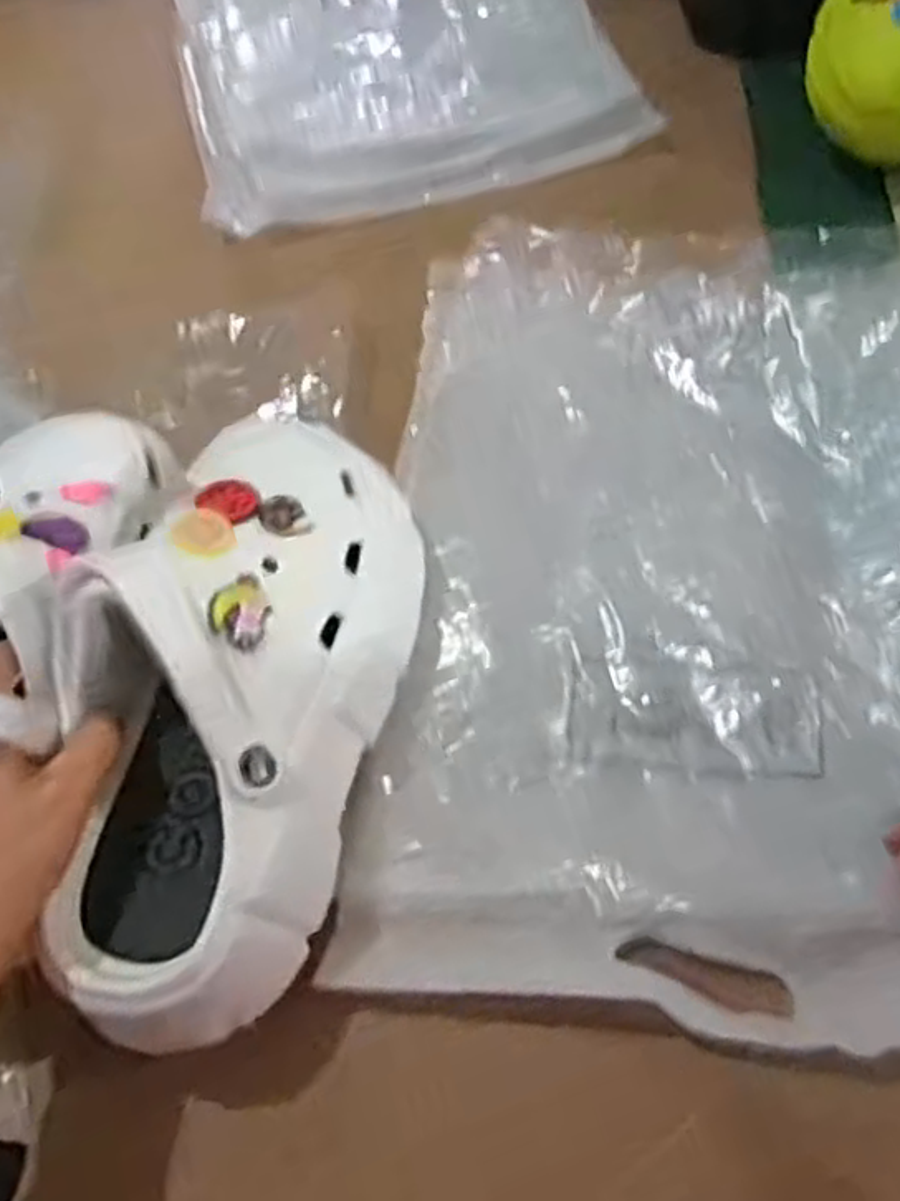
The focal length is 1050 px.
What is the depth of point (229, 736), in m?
0.391
